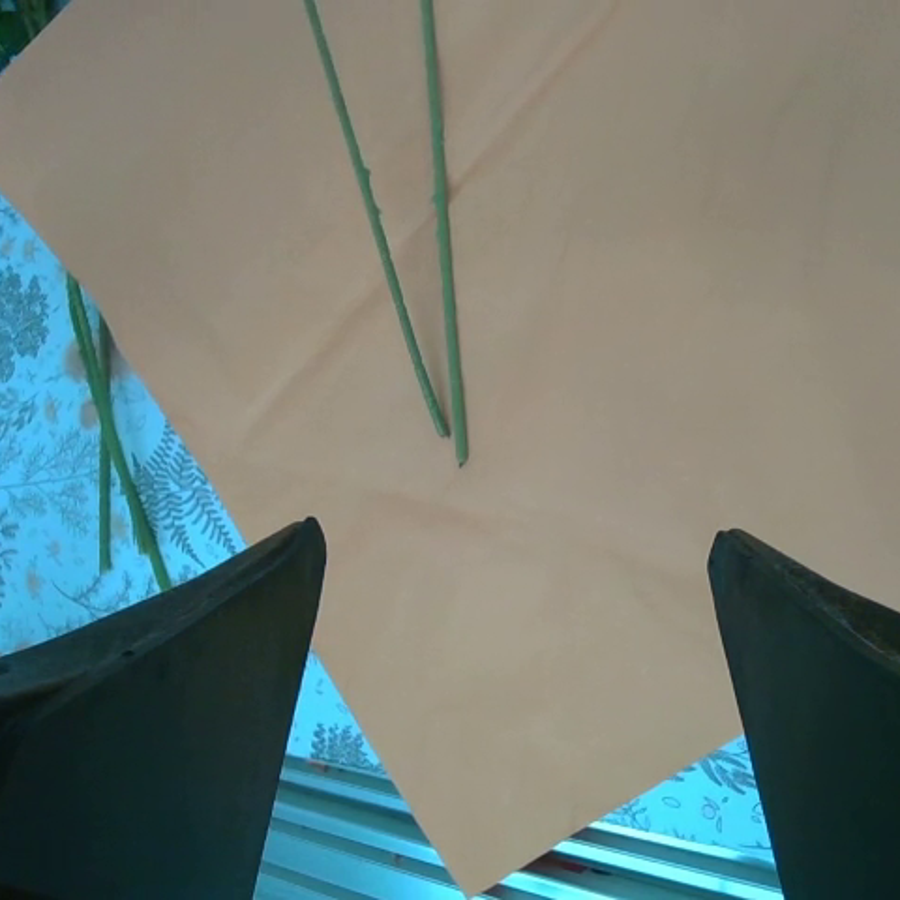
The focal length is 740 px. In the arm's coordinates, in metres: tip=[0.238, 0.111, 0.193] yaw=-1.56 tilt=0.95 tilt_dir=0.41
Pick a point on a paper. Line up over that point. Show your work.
Paper: pixel (788, 261)
Where the gripper would land: (725, 484)
Error right in the picture ≈ 0.024 m
Error up in the picture ≈ 0.091 m
Picture right, in the arm's axes = (cos(yaw), sin(yaw)) = (cos(-1.56), sin(-1.56)) = (0.011, -1.000)
Picture up, in the arm's axes = (-sin(yaw), cos(yaw)) = (1.000, 0.011)
Move = error right × picture right + error up × picture up = 0.024 × (0.011, -1.000) + 0.091 × (1.000, 0.011) = (0.091, -0.023) m
New position = tip + move = (0.238, 0.111) + (0.091, -0.023) = (0.329, 0.088) m
Length of the move = √(0.091² + (-0.023)²) = 0.094 m
Lined up to begin with (within 0.02 m)? 0.094 ≥ 0.02, so no
